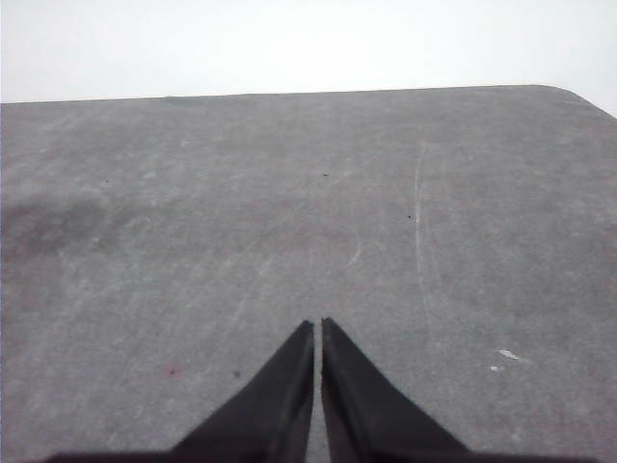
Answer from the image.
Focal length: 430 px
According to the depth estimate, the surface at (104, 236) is 37.0 centimeters from the camera.
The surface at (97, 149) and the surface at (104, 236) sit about 20.9 centimeters from each other.
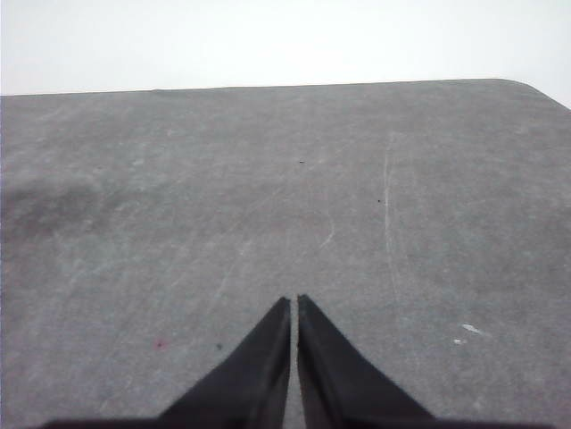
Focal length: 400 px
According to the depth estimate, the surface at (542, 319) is 26.0 centimeters from the camera.
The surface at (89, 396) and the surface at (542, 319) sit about 27.7 centimeters from each other.
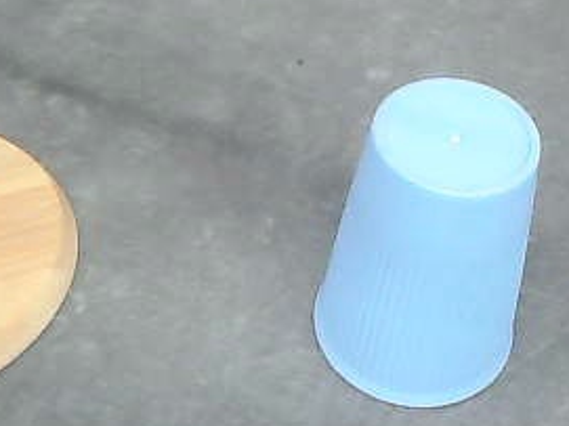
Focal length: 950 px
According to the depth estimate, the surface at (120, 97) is 48.0 centimeters from the camera.
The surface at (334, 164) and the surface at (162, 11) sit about 14.3 centimeters from each other.
